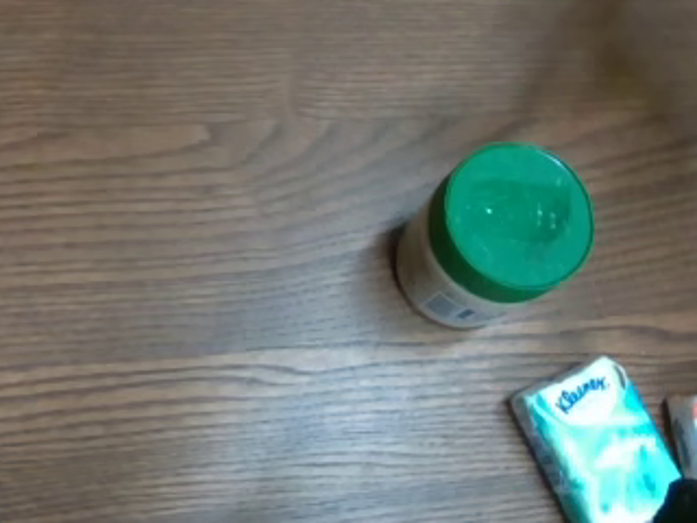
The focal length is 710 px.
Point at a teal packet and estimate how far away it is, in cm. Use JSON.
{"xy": [593, 439], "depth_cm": 32.6}
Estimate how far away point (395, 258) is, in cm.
36.8
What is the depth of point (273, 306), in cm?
35.3
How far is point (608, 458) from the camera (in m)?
0.325
